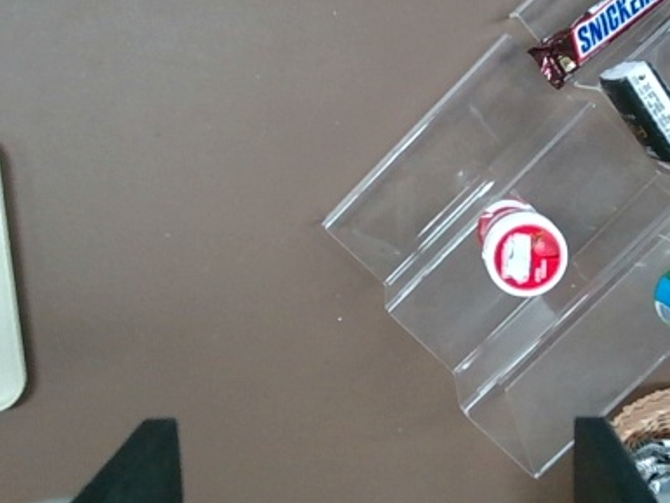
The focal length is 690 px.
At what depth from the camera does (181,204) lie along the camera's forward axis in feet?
2.02

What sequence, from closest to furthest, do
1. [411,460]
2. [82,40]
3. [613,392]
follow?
[613,392], [82,40], [411,460]

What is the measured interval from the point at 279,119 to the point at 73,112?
0.17 meters

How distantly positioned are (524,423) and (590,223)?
0.18m

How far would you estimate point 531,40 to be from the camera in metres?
0.55

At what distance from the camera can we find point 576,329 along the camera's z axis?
1.695ft

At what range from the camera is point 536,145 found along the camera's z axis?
1.875 ft

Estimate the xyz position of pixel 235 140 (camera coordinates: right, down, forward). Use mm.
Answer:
(-84, -95, 597)

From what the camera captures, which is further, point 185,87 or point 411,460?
point 411,460

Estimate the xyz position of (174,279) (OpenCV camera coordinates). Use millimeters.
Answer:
(-138, 23, 632)

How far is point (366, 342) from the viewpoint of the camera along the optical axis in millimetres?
629

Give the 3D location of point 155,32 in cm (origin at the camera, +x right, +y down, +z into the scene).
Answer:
(-14.8, -18.2, 58.3)

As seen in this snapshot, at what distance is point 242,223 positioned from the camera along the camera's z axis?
0.61 meters

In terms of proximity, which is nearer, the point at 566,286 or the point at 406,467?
the point at 566,286

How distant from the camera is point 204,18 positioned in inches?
22.70

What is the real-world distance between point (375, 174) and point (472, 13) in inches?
6.28

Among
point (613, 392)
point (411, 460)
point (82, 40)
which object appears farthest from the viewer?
point (411, 460)

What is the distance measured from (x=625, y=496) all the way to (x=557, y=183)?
1.638ft

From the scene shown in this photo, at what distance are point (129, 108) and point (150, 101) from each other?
0.02 meters

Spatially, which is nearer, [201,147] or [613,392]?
[613,392]

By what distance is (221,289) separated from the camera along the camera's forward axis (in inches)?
24.77

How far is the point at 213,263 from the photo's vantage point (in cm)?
62.5

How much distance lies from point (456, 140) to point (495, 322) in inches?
6.24
